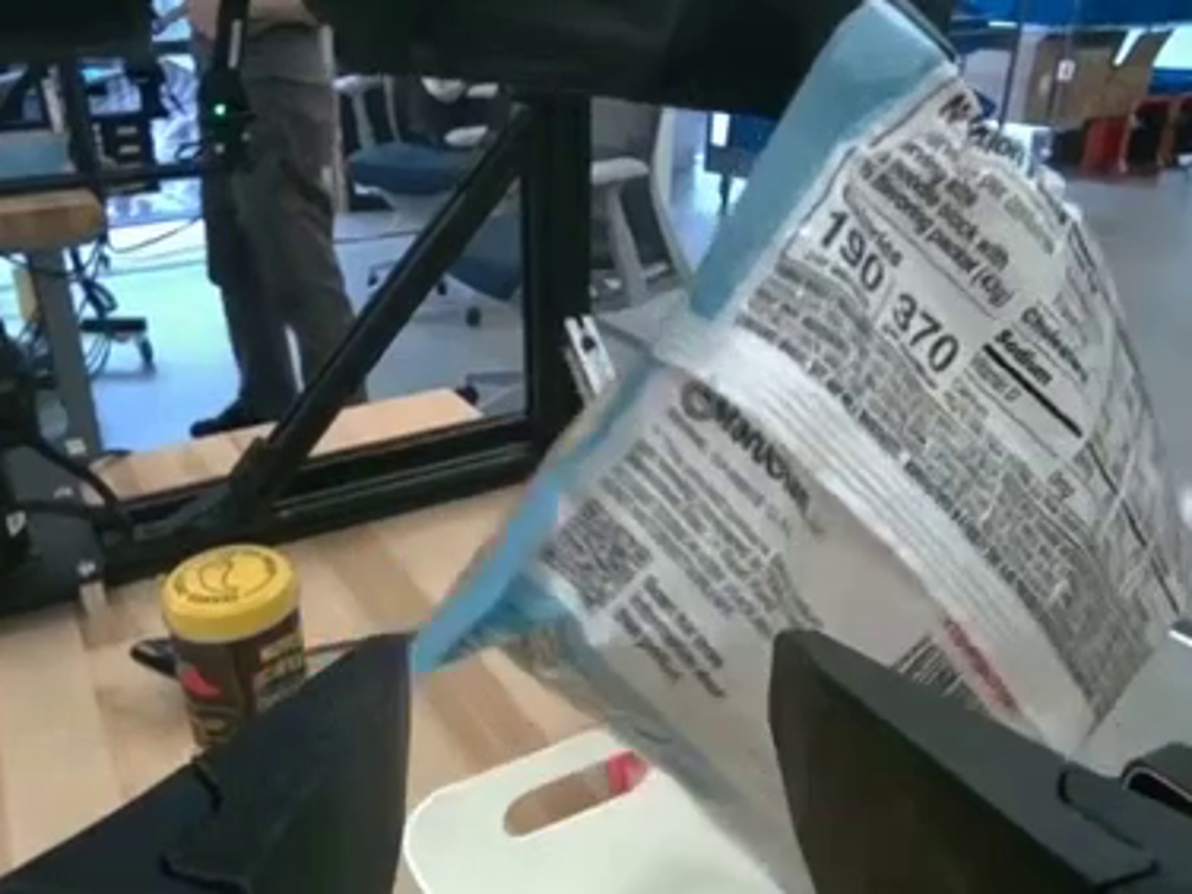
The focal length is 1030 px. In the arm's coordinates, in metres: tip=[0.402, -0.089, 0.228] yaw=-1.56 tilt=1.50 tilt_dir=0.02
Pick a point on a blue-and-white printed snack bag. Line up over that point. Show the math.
Blue-and-white printed snack bag: pixel (886, 388)
Spot straight below the gripper: below the picture
Offset right in the picture ≈ 0.040 m
Offset up in the picture ≈ 0.041 m
Picture right, in the arm's axes = (cos(yaw), sin(yaw)) = (cos(-1.56), sin(-1.56)) = (0.011, -1.000)
Picture up, in the arm's axes = (-sin(yaw), cos(yaw)) = (1.000, 0.011)
Move = offset right × picture right + offset up × picture up = 0.040 × (0.011, -1.000) + 0.041 × (1.000, 0.011) = (0.041, -0.040) m
Target = tip + move = (0.402, -0.089) + (0.041, -0.040) = (0.443, -0.129) m
Length of the move = √(0.041² + (-0.040)²) = 0.057 m
Lined up before moving (within 0.02 m)? 0.057 ≥ 0.02, so no
